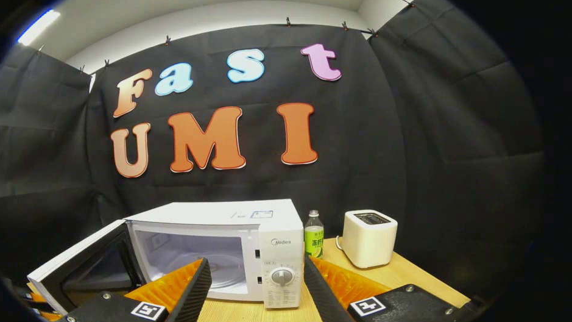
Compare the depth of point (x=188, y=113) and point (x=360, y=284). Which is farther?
Point (x=188, y=113)
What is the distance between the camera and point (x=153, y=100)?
~82.8 centimetres
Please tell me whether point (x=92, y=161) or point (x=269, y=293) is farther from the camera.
Point (x=92, y=161)
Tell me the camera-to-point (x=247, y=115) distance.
~86.2 centimetres
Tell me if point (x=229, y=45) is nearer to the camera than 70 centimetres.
No
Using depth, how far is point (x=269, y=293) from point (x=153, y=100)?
~110.2 centimetres
